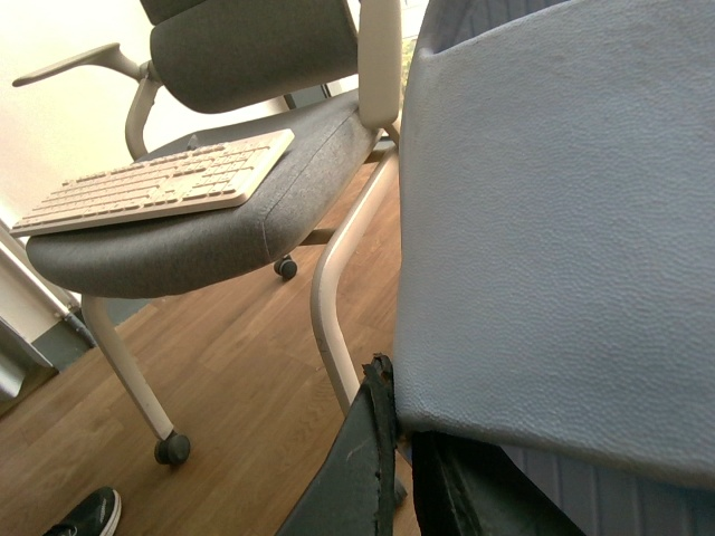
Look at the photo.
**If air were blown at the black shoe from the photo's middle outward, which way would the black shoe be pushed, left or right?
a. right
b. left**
b

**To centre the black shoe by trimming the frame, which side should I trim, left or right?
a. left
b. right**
b

